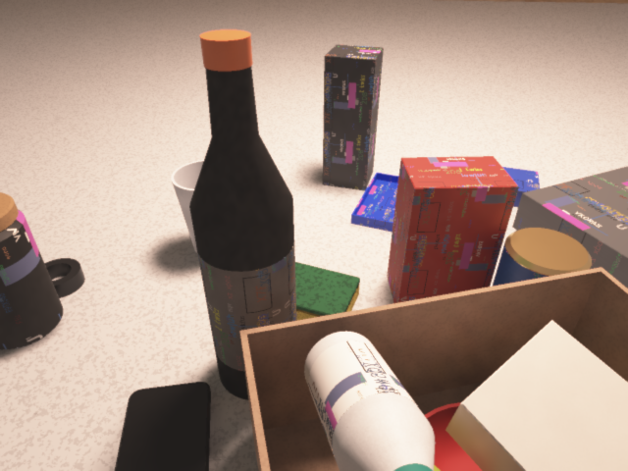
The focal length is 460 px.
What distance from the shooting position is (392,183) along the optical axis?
2.455 ft

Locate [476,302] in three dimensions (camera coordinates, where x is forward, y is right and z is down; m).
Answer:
(0.364, 0.128, 0.053)

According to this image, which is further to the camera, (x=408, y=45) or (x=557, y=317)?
(x=408, y=45)

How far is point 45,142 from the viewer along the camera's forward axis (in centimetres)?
88.4

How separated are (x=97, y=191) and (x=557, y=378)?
2.248 feet

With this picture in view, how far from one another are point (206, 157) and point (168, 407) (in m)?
0.227

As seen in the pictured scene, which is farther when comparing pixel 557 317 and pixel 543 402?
pixel 557 317

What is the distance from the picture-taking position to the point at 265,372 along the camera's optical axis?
349 millimetres

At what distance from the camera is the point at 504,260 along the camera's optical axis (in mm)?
431

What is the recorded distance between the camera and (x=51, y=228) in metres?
0.644

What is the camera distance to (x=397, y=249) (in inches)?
19.45

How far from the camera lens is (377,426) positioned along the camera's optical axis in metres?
0.229

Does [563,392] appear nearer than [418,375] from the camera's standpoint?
Yes

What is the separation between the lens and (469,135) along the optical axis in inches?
36.06

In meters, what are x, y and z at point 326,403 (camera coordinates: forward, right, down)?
(0.267, 0.007, 0.097)

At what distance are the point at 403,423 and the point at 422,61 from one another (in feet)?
4.370

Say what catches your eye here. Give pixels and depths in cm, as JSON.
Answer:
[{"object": "bottle", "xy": [240, 212], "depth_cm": 30.8}, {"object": "box", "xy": [447, 225], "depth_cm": 44.2}]

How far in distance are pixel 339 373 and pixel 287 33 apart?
1.639 m
